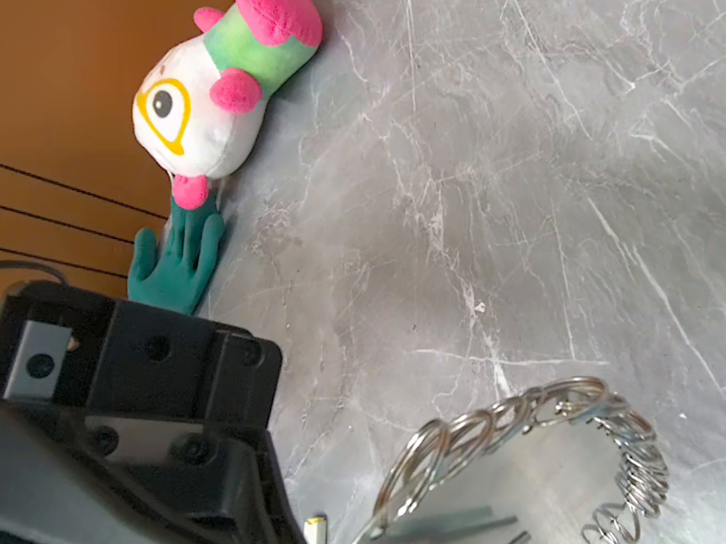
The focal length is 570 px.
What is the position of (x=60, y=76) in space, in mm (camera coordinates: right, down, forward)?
(-267, -169, 627)

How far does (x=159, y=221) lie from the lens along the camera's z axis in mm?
723

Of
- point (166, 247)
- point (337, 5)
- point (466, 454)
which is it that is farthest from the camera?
point (166, 247)

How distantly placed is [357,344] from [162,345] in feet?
0.810

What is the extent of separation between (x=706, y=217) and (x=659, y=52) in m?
0.099

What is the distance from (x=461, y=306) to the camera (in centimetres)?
35.9

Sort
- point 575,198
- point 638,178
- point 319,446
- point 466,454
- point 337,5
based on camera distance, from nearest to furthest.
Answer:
point 466,454, point 638,178, point 575,198, point 319,446, point 337,5

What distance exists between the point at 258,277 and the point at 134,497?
39.3 centimetres

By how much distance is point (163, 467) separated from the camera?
16.0cm

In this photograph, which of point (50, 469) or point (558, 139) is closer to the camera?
point (50, 469)

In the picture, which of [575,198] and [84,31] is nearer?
[575,198]

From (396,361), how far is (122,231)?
429 mm

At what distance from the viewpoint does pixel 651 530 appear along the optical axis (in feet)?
0.808

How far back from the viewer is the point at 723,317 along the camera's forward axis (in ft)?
0.794

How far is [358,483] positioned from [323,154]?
0.812 feet

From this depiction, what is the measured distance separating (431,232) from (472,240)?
3.6cm

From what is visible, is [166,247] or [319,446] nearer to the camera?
[319,446]

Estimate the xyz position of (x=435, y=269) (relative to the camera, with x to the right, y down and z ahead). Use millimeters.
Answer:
(51, -2, 382)

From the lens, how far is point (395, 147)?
435 mm

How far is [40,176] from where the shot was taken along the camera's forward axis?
0.649 metres

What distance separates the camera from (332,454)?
1.347 feet

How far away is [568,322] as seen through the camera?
0.302 m

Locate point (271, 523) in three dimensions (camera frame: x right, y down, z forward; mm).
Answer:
(-19, 53, 137)
